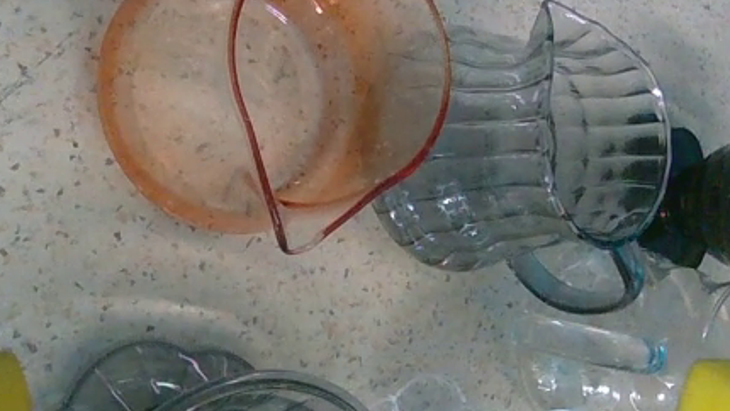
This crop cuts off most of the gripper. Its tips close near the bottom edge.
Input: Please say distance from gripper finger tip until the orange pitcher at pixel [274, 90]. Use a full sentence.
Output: The distance separating the orange pitcher at pixel [274, 90] from the fingertips is 186 millimetres.
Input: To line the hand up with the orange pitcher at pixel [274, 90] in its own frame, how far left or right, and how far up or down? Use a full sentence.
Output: The in-plane displacement from the gripper axis to the orange pitcher at pixel [274, 90] amounts to 32 millimetres left and 28 millimetres down.
